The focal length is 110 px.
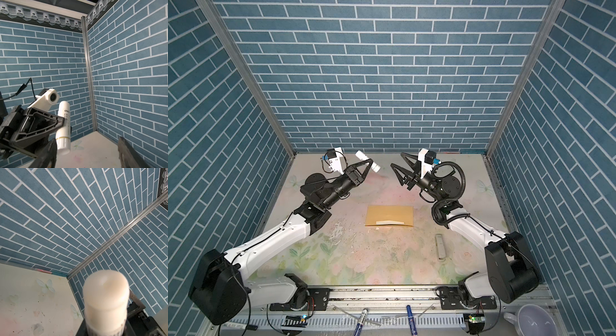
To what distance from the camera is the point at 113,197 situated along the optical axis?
1.862 feet

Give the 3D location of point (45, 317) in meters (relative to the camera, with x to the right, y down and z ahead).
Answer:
(-0.157, 0.265, 0.522)

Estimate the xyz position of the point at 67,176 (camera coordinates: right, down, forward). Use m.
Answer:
(-0.053, -0.247, 0.428)

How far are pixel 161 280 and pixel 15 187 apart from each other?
75.7 cm

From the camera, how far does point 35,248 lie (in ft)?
1.99

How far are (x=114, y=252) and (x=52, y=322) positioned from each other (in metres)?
0.52

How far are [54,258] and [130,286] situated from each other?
492 millimetres

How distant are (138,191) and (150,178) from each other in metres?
0.08

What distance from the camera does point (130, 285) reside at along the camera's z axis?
2.194 feet

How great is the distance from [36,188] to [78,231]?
270 millimetres

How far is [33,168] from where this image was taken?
15.03 inches

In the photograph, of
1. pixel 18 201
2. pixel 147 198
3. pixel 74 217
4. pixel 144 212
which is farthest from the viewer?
pixel 144 212

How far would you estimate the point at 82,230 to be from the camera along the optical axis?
64.6 cm

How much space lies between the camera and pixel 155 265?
627 millimetres

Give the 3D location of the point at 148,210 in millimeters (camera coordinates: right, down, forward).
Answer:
(444, -264, 730)

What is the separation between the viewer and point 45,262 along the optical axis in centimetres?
71.5

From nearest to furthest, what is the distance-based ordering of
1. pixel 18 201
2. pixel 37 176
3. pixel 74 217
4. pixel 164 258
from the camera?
pixel 37 176, pixel 18 201, pixel 74 217, pixel 164 258

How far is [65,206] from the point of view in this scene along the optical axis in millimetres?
506

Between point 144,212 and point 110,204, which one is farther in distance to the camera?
point 144,212

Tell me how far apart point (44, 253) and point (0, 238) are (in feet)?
0.64

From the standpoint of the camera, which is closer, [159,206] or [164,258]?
[164,258]

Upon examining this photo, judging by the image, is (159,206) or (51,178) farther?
(159,206)

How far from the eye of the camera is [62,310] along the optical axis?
62.4cm
